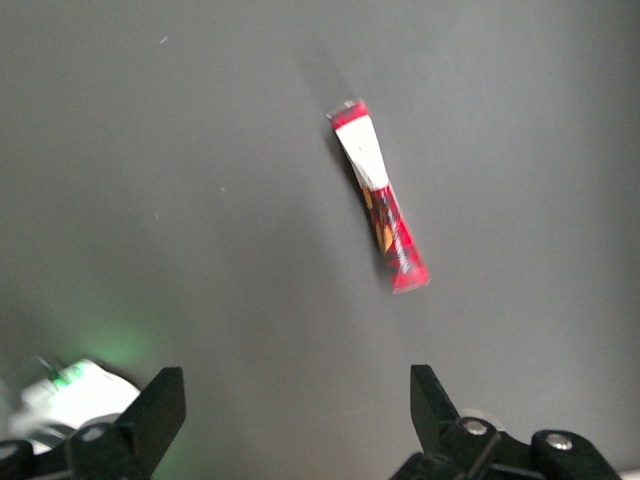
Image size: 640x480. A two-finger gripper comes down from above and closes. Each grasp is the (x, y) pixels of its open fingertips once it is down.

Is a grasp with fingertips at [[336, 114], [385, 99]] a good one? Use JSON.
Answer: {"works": false, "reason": "finger_hits_object"}

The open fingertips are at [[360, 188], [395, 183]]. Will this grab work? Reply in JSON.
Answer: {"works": true}

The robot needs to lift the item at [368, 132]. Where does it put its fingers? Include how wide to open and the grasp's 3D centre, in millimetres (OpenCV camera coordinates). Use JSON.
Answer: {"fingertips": [[360, 205], [400, 190]], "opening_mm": 49, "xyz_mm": [66, -54, 443]}

